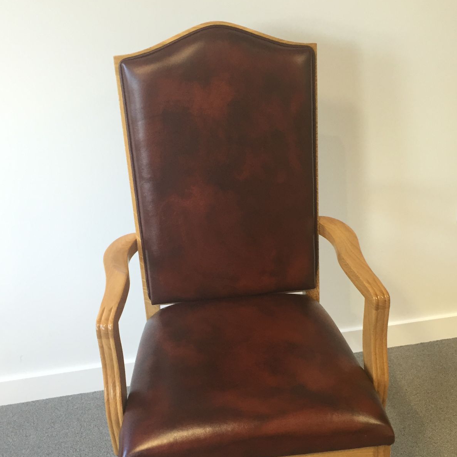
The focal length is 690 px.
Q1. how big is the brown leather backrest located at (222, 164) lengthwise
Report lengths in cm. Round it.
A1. 64 centimeters

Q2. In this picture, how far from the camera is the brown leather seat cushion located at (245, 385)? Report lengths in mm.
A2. 1389 millimeters

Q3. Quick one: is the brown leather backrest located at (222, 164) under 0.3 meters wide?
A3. No

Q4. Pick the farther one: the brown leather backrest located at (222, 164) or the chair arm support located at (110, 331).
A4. The brown leather backrest

